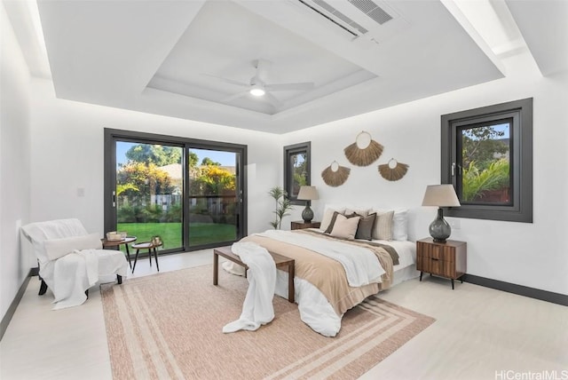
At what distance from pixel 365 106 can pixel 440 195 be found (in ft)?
5.94

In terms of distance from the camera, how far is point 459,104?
3.74 m

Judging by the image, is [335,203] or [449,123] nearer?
[449,123]

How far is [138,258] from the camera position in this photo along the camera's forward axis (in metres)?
4.83

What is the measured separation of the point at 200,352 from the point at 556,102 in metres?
4.37

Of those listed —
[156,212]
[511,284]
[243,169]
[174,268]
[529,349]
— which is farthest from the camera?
[243,169]

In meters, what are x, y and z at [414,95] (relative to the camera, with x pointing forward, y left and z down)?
(3.86, -1.84, -1.34)

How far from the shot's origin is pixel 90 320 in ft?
8.59

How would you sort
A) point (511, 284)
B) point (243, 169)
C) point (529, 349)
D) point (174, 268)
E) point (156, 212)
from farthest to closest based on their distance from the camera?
point (243, 169) > point (156, 212) > point (174, 268) > point (511, 284) > point (529, 349)

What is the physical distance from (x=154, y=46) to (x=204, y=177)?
337cm

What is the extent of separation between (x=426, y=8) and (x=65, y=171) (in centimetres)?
498

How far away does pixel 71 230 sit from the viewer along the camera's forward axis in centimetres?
353

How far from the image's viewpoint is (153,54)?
8.93ft

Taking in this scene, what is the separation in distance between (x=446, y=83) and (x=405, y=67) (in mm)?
789

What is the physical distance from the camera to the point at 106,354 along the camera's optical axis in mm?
2104

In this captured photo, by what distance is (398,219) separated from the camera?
415 cm

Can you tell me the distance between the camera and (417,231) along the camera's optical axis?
13.6 ft

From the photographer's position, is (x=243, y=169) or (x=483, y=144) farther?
(x=243, y=169)

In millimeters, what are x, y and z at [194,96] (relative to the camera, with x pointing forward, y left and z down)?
(4520, 1479, -1552)

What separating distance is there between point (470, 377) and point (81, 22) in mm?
3917

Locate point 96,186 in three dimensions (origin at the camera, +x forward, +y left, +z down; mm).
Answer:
(4395, 3026, -50)

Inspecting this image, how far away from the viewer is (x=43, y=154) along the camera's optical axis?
397cm

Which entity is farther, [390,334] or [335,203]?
[335,203]
